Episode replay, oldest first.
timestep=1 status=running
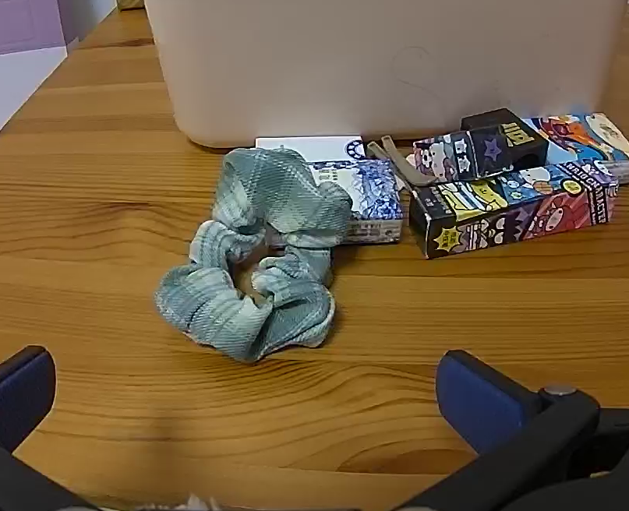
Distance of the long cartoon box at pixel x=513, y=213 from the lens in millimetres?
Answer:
Maybe 260 mm.
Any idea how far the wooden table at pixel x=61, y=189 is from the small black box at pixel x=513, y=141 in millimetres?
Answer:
About 252 mm apart.
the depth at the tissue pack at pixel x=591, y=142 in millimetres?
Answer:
About 295 mm.
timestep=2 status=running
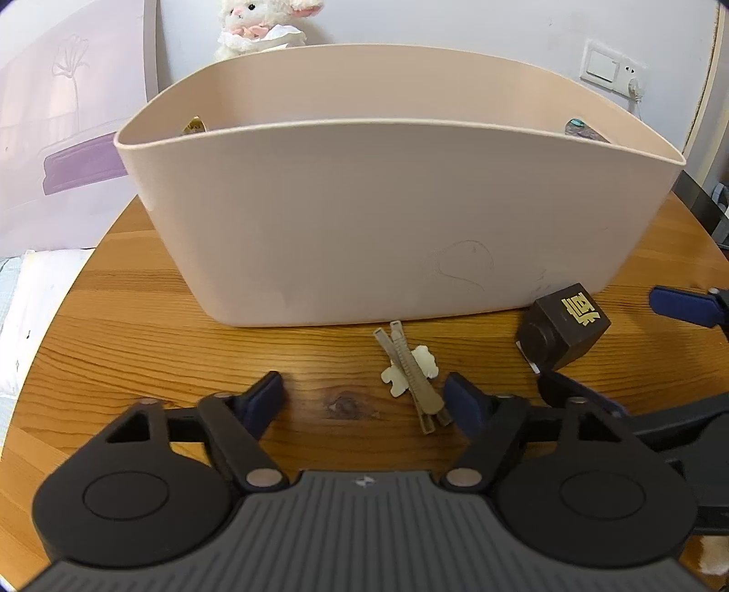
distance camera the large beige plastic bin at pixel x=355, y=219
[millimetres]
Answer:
113 mm or so.
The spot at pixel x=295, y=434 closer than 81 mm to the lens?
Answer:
nope
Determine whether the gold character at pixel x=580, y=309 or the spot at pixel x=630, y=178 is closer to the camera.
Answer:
The spot at pixel x=630, y=178 is closest.
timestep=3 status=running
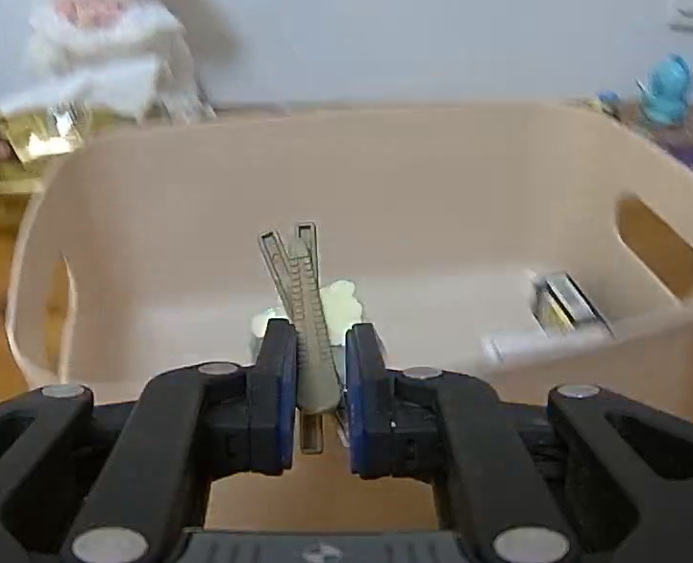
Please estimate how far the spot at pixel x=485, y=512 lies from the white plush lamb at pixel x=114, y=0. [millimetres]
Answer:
Estimated: 539 mm.
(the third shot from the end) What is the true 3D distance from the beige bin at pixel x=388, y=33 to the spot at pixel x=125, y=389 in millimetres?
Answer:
They're about 204 mm apart.
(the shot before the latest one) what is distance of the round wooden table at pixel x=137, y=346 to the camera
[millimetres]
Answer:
About 171 mm from the camera.
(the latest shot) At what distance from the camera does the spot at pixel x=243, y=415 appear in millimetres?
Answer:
It's about 104 mm away.
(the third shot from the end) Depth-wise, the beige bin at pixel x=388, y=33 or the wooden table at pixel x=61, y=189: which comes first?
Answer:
The beige bin is closer.
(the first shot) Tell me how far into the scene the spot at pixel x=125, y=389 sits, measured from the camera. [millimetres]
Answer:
217 mm.
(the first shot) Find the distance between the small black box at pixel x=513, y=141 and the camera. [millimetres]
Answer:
Maybe 279 mm.
